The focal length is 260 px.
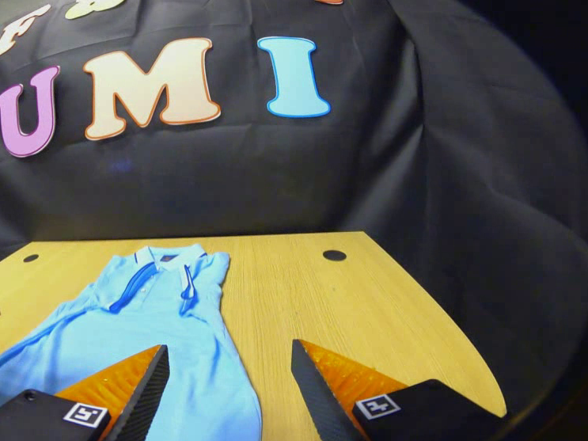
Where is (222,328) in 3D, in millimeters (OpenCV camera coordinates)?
(-94, 173, 316)

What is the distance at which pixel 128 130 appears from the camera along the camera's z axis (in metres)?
0.491

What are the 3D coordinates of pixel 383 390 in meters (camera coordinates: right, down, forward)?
(0.046, 0.080, 0.082)

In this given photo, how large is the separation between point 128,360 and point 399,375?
12.65 inches

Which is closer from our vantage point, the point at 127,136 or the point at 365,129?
the point at 127,136

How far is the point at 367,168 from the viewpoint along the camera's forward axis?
712 millimetres

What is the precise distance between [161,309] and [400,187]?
2.436ft

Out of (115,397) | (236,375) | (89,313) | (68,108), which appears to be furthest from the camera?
(68,108)

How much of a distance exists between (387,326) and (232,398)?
0.258 m

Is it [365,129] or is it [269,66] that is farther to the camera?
[365,129]

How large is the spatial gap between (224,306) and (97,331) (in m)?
0.217

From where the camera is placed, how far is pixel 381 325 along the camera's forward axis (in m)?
0.353

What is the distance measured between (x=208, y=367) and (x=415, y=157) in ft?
2.696

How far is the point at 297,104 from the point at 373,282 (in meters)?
0.503

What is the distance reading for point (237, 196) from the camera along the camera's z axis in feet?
2.069

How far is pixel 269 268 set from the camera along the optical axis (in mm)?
508

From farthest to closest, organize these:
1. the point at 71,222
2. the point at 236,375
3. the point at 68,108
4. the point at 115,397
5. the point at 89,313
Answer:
the point at 71,222, the point at 68,108, the point at 89,313, the point at 236,375, the point at 115,397

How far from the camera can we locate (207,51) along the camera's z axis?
49.7cm

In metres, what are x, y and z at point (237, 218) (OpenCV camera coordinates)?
(-0.147, -0.008, 0.653)

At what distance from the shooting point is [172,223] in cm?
61.3

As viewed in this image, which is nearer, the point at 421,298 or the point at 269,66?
the point at 421,298

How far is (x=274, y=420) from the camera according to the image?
19.1 cm

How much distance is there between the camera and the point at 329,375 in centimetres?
9.9
